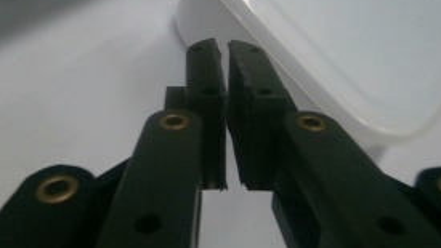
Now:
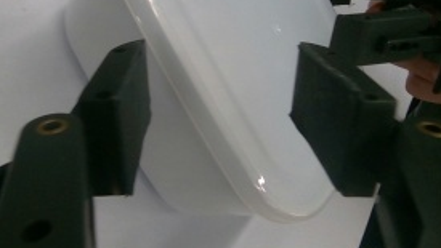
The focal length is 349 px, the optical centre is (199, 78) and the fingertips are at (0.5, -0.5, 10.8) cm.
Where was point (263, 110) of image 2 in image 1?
[349, 54]
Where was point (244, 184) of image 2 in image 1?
[350, 122]
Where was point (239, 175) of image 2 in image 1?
[342, 114]
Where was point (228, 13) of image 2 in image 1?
out of view
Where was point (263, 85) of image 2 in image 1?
[347, 35]
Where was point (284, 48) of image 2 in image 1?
out of view
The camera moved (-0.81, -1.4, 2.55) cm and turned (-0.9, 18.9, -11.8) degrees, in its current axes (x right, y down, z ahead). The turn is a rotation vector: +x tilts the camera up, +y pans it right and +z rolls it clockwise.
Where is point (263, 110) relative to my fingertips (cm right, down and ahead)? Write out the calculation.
In image 1: (349, 54)
Lens distortion: small
Corrected for the turn = (349, 54) rotated by (0.9, -18.9, 11.8) degrees = (228, 68)
Disparity in y = 68 - 110 = -42 px
Pixels from centre = 68 - 78 = -10 px
Depth = (focal length * move down - pixels from centre * move ahead) / disparity = (349 * (-1.4) - (-10) * 2.55) / (-42) = (-488.6 - (-25.5)) / (-42) = -463.1 / (-42) = 11.0 cm
Right of the camera = (x - centre x) * depth / focal length = (263 - 199) * 11.0 / 349 = 2.0 cm
Down from the camera = (y - centre y) * depth / focal length = (110 - 78) * 11.0 / 349 = 1.0 cm
From the fingertips = (right, down, depth) - fingertips = (2.0, 1.0, 11.0) - (0.5, -0.5, 10.8) = (1.5, 1.5, 0.2) cm
Would closing now pinch that exact spot? maybe
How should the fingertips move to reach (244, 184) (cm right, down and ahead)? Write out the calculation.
In image 1: (350, 122)
Lens distortion: small
Corrected for the turn = (350, 122) rotated by (0.9, -18.9, 11.8) degrees = (217, 130)
Disparity in y = 130 - 184 = -54 px
Pixels from centre = 130 - 78 = 52 px
Depth = (focal length * move down - pixels from centre * move ahead) / disparity = (349 * (-1.4) - 52 * 2.55) / (-54) = (-488.6 - 132.6) / (-54) = -621.2 / (-54) = 11.5 cm
Right of the camera = (x - centre x) * depth / focal length = (244 - 199) * 11.5 / 349 = 1.5 cm
Down from the camera = (y - centre y) * depth / focal length = (184 - 78) * 11.5 / 349 = 3.5 cm
From the fingertips = (right, down, depth) - fingertips = (1.5, 3.5, 11.5) - (0.5, -0.5, 10.8) = (1.0, 4.0, 0.7) cm
Would closing now pinch that exact spot? no
